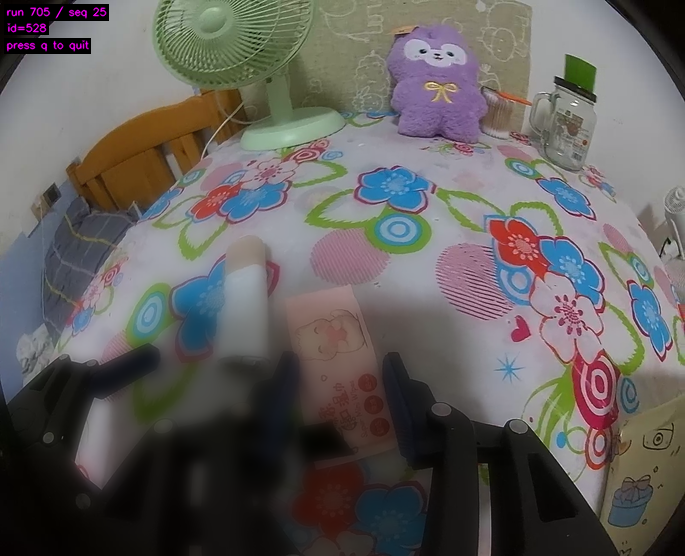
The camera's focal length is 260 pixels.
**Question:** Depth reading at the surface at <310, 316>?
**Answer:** Roughly 139 mm from the viewpoint.

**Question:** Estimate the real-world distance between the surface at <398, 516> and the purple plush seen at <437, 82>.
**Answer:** It comes to 418 mm.

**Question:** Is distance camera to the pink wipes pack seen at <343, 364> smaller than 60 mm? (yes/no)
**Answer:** no

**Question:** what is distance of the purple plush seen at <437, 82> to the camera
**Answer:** The depth is 243 mm.

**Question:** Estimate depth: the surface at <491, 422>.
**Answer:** Estimated at 102 mm.

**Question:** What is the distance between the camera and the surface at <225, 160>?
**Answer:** Estimated at 332 mm.

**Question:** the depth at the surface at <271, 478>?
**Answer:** The camera is 78 mm from the surface at <271, 478>.

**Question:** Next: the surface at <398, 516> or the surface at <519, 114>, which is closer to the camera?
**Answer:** The surface at <398, 516>, it seems.

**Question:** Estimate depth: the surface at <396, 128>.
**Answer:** Maybe 333 mm.

